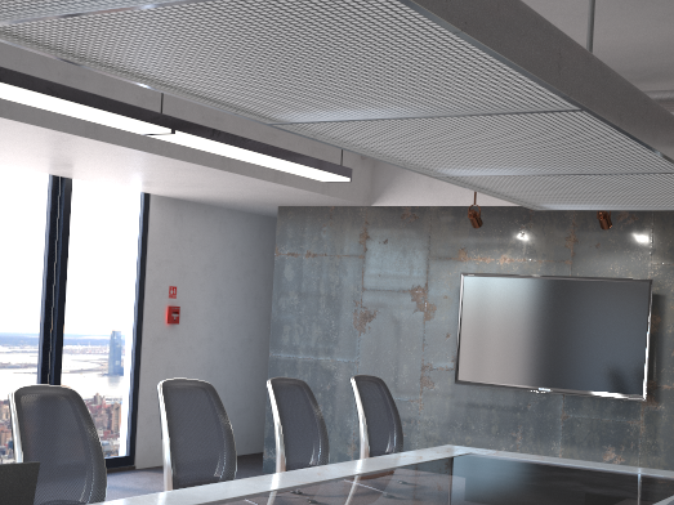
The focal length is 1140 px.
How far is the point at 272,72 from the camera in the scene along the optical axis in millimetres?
3819

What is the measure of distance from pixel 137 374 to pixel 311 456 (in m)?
4.58

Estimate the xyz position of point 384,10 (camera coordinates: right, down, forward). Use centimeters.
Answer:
(12, -62, 299)

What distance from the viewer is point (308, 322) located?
34.9 feet

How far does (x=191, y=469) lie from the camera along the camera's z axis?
5450 millimetres

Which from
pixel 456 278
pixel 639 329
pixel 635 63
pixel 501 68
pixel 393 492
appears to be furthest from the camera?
pixel 456 278

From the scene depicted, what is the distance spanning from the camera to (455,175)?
19.9ft

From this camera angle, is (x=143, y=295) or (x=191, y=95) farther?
(x=143, y=295)

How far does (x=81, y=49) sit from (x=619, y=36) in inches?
176

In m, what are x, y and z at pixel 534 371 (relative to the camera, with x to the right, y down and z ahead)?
(1.62, 0.98, 9.41)

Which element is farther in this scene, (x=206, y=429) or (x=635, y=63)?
(x=635, y=63)

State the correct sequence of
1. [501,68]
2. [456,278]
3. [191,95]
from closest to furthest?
[501,68] < [191,95] < [456,278]

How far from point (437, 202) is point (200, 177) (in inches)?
90.4

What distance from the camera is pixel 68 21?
327 cm

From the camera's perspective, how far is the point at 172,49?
356cm

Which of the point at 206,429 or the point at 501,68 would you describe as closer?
the point at 501,68

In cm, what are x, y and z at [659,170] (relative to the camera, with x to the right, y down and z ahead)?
(154, -39, 554)

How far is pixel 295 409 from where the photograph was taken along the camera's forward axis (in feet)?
20.4

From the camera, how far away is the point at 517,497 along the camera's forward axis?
5151mm

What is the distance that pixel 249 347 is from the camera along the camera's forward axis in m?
12.1

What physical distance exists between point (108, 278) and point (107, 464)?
65.8 inches

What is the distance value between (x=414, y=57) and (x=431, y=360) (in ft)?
22.0

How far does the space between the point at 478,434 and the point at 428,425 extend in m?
0.47
